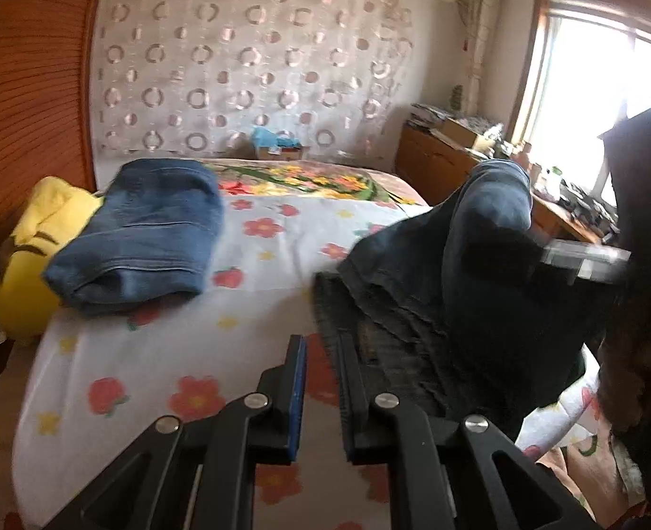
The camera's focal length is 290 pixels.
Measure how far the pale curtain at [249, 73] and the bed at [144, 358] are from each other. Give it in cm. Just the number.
197.6
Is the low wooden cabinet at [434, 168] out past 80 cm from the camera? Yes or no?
Yes.
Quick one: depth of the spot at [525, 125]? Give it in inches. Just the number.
61.0
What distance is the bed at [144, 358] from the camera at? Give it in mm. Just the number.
199
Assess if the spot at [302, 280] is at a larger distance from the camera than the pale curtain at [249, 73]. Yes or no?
No.
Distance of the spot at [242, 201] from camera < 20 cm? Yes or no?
No.
